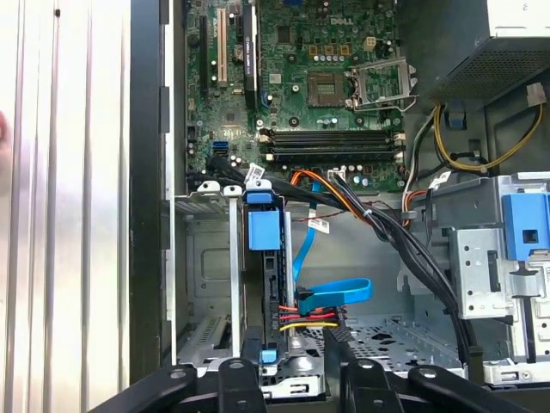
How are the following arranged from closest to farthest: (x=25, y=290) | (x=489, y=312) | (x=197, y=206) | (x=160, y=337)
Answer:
(x=160, y=337), (x=489, y=312), (x=197, y=206), (x=25, y=290)

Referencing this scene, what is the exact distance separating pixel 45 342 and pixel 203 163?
25.9 cm

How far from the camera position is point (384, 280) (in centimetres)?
39.1

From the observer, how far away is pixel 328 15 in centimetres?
39.7

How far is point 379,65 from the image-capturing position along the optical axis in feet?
1.252

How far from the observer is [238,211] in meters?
0.239

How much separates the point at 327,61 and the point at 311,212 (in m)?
0.186

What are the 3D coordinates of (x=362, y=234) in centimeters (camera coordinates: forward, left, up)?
(39.6, -10.3, -2.7)

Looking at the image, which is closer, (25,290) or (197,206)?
(197,206)

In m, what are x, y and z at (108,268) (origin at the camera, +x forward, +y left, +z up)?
(0.376, 0.183, -0.064)

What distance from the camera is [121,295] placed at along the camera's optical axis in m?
0.374

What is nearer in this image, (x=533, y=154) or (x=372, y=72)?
(x=533, y=154)

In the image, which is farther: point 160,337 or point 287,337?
point 287,337

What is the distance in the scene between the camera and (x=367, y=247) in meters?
0.395

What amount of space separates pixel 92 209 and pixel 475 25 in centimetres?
40.9

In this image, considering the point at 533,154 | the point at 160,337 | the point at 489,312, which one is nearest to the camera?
the point at 160,337

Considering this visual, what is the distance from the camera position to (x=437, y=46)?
325 millimetres

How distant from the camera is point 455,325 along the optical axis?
10.04 inches

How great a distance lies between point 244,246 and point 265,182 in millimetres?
46

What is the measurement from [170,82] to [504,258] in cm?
25.9

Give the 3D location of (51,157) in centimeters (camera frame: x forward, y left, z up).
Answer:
(38.5, 25.3, 6.2)

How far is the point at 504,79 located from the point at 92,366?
0.514 m

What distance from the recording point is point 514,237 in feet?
0.742
